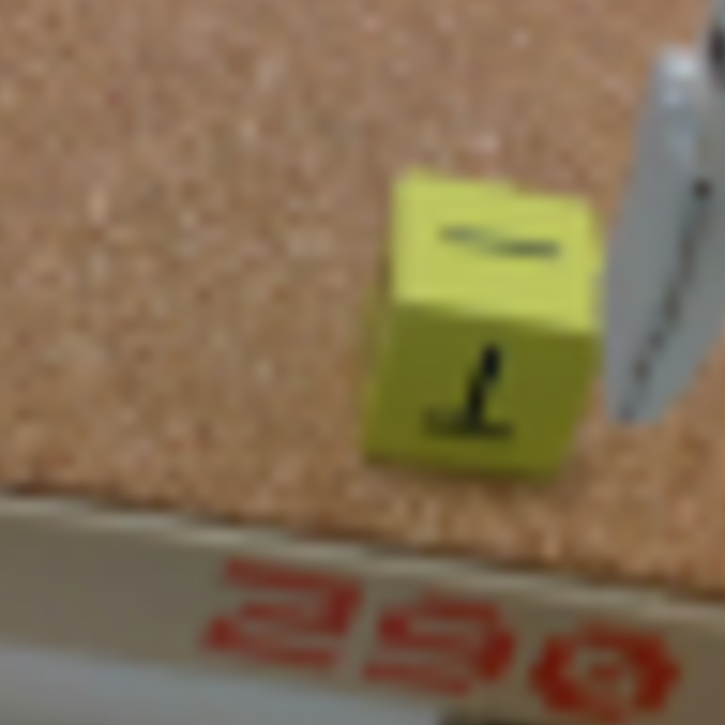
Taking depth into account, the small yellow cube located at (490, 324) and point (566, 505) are 0.038 metres apart.
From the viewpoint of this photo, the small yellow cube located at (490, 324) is 0.246 metres away.
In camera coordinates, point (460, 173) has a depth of 0.332 metres.
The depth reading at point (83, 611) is 0.264 metres.
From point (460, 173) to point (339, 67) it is 0.042 metres.
